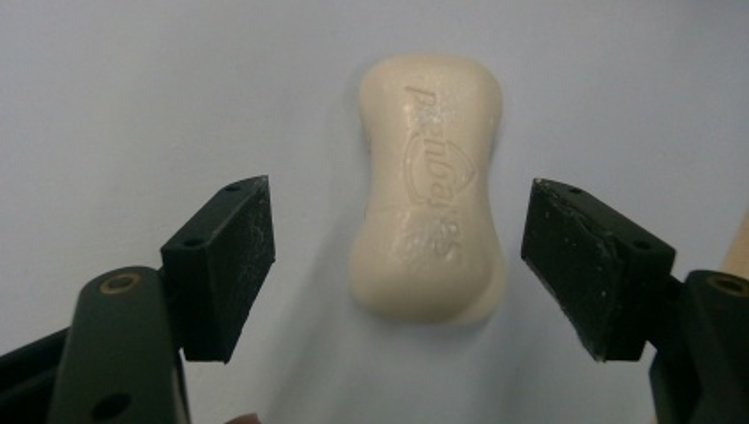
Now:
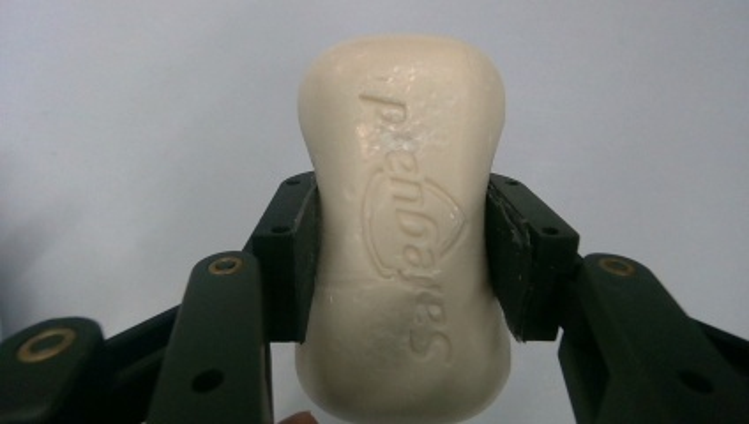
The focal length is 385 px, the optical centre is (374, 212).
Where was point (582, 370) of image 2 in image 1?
on the gripper
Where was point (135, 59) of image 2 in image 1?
out of view
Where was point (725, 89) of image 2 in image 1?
[467, 56]
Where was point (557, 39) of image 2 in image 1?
[257, 39]
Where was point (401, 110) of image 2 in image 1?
moved
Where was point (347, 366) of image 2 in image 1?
moved
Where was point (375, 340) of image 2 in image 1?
moved
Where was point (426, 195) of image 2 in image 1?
moved
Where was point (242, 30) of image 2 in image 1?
out of view
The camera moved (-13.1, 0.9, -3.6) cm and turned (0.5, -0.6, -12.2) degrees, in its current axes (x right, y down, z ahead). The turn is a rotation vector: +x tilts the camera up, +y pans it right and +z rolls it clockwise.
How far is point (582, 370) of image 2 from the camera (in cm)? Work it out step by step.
In image 1: it moves with the camera, so can't triangulate
Depth ≈ 6.5 cm
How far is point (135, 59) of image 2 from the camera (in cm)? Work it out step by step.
In image 1: out of view, so can't triangulate
Depth ≈ 19.6 cm
